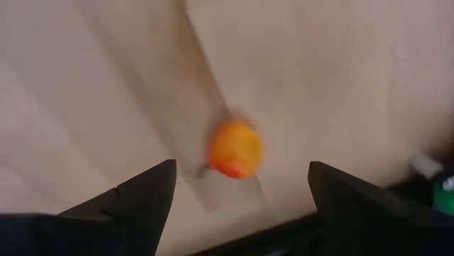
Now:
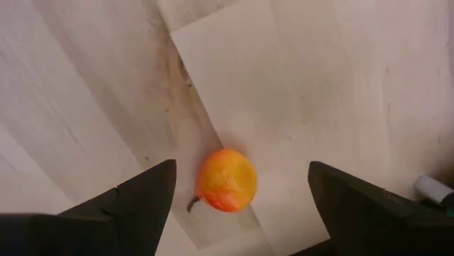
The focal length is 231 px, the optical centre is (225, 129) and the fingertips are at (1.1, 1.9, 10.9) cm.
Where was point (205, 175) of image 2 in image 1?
[215, 147]
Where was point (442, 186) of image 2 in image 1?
[435, 163]
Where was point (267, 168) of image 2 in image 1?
[272, 140]
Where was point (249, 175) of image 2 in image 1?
[256, 145]
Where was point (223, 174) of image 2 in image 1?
[231, 147]
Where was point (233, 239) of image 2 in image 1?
[238, 205]
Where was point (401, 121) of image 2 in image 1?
[403, 102]
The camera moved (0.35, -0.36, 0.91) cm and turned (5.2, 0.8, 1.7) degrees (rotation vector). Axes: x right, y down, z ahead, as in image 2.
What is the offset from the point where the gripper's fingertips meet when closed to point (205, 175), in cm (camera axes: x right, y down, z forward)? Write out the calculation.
In image 1: (215, 147)
Lens distortion: small
Corrected for the turn = (215, 147) rotated by (-5.2, -0.8, -1.7) degrees = (212, 169)
Disparity in x = 212 - 205 = 7 px, too small to triangulate
Depth by eye ~ 12.0 cm
Right of the camera = (x - centre x) * depth / focal length = (205 - 225) * 12.0 / 231 = -1.0 cm
Down from the camera = (y - centre y) * depth / focal length = (175 - 129) * 12.0 / 231 = 2.4 cm
From the fingertips = (right, down, depth) - fingertips = (-1.0, 2.4, 12.0) - (1.1, 1.9, 10.9) = (-2.1, 0.5, 1.1) cm
Between the fingers? maybe
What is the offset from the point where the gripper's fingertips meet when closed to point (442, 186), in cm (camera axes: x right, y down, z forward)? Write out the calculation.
In image 1: (435, 163)
Lens distortion: small
Corrected for the turn = (435, 163) rotated by (-5.2, -0.8, -1.7) degrees = (434, 178)
Disparity in x = 434 - 442 = -8 px, too small to triangulate
Depth by eye ~ 14.3 cm
Right of the camera ~ 13.6 cm
Down from the camera ~ 3.6 cm
From the fingertips = (right, down, depth) - fingertips = (13.6, 3.6, 14.3) - (1.1, 1.9, 10.9) = (12.5, 1.7, 3.4) cm
Between the fingers? no
